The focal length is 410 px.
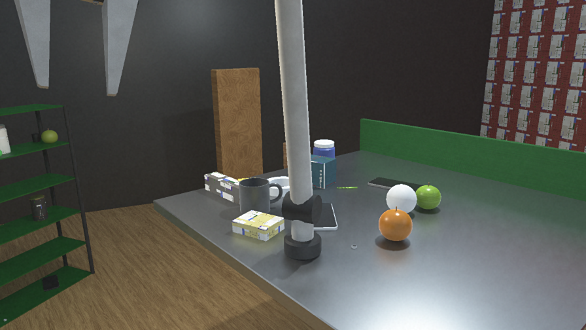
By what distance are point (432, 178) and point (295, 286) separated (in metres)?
0.747

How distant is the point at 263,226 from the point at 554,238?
632mm

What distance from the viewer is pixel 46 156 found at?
2.154 m

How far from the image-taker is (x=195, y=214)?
40.95 inches

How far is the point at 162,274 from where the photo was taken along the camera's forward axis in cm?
223.3

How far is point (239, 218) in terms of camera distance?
939mm

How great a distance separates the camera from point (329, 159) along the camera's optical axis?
123.6 cm

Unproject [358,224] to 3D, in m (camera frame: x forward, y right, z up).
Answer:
(0.964, 0.155, -0.142)

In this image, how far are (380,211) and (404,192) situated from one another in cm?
8.9

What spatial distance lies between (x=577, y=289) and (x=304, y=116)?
1.818ft

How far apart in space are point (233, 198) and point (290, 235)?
326 millimetres

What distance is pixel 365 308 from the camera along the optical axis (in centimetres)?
65.5

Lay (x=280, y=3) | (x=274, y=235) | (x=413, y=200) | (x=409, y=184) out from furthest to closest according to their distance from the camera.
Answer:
(x=409, y=184), (x=413, y=200), (x=274, y=235), (x=280, y=3)

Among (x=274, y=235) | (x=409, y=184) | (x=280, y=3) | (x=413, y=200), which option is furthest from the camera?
(x=409, y=184)

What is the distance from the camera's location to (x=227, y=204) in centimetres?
110.3

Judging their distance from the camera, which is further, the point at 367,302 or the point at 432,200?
the point at 432,200

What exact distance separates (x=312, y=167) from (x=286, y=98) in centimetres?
52.7

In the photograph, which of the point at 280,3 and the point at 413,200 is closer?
the point at 280,3

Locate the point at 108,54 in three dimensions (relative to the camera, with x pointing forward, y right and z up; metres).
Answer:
(0.349, -0.158, 0.094)

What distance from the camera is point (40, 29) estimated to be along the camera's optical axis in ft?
1.056

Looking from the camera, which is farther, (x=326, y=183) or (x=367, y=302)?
(x=326, y=183)

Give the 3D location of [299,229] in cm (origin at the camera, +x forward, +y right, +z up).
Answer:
(80.1, 1.4, -12.7)

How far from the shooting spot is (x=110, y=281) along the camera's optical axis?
2177 mm
